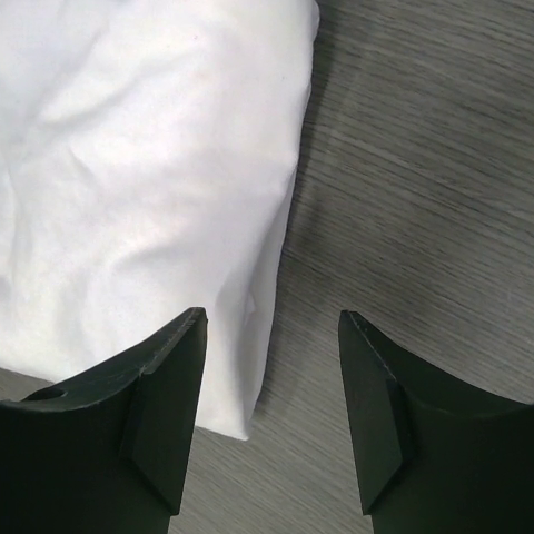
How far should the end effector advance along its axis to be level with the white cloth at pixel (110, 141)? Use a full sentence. Moving straight along its axis, the tool tip reaches the level of the white cloth at pixel (110, 141) after 7.4 centimeters.
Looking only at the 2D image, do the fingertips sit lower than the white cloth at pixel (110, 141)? Yes.
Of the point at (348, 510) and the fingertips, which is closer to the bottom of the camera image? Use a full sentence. The point at (348, 510) is closer to the bottom edge than the fingertips.
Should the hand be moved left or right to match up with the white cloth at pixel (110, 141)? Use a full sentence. Measured against the claw, the white cloth at pixel (110, 141) lies left.
